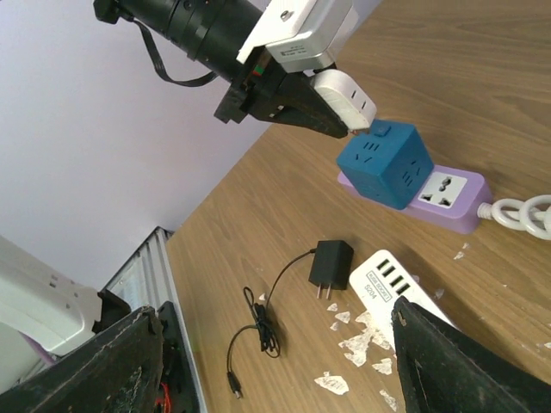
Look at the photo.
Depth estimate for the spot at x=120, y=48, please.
53.1 centimeters.
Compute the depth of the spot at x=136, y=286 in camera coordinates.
66.0 centimeters.
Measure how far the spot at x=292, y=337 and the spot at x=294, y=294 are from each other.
5.0 centimeters.
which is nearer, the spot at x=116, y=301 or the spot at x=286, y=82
The spot at x=286, y=82.
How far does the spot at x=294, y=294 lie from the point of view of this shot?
40.0 centimeters.
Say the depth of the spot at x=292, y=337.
37.2 centimeters.
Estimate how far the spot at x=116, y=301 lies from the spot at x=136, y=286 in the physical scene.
25.0 centimeters.
